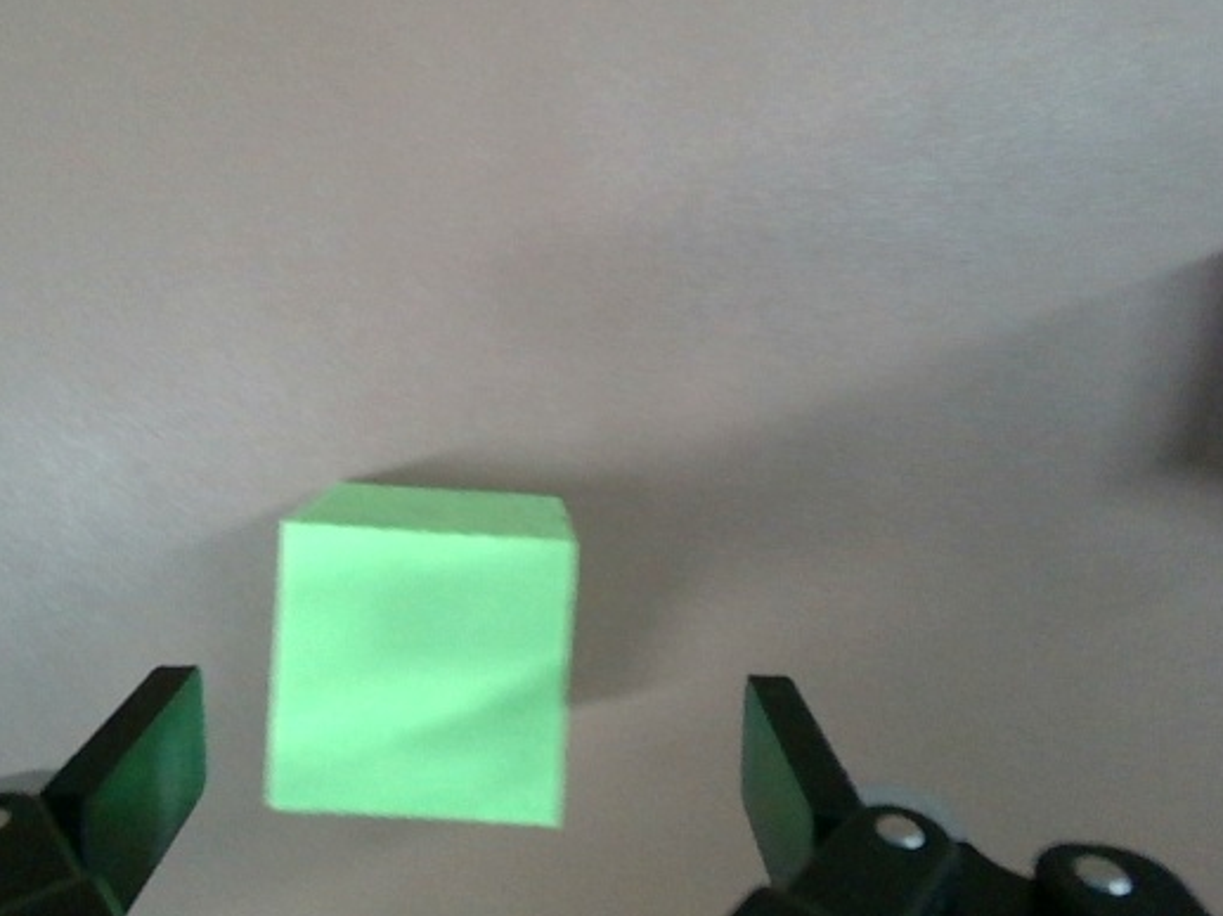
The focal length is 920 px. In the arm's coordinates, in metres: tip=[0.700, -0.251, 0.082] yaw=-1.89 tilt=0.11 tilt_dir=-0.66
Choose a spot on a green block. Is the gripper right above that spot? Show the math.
Green block: at (422, 630)
Going straight down, the gripper lands at: (478, 680)
Offset right in the picture ~ -0.011 m
Offset up in the picture ~ 0.010 m
Picture right, in the arm's axes = (cos(yaw), sin(yaw)) = (cos(-1.89), sin(-1.89)) = (-0.314, -0.949)
Picture up, in the arm's axes = (-sin(yaw), cos(yaw)) = (0.949, -0.314)
Move = offset right * picture right + offset up * picture up = -0.011 * (-0.314, -0.949) + 0.010 * (0.949, -0.314) = (0.013, 0.007) m
New position = tip + move = (0.700, -0.251) + (0.013, 0.007) = (0.713, -0.244) m
Distance to move = sqrt(0.013**2 + 0.007**2) = 0.015 m
Lined up (within 0.02 m)? 0.015 < 0.02, so yes
